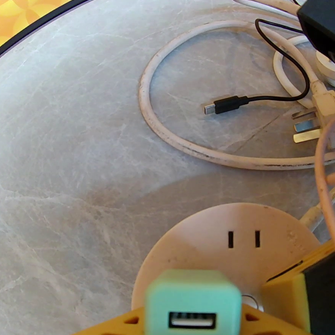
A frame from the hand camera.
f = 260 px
(1) How far does the camera sit from the spot at column 219, row 275?
Solution: 0.078 m.
(2) For the log: distance between the round white socket at column 236, row 226 and the black USB-C lead at column 229, row 104?
Solution: 0.082 m.
(3) Depth order question: does the spot at column 283, row 256 come after the black USB-C lead at column 229, row 104 going away from the camera?
Solution: No.
(4) Which one is more in the foreground, the light green USB plug at column 191, row 306 or the round white socket at column 236, row 226?
Solution: The light green USB plug.
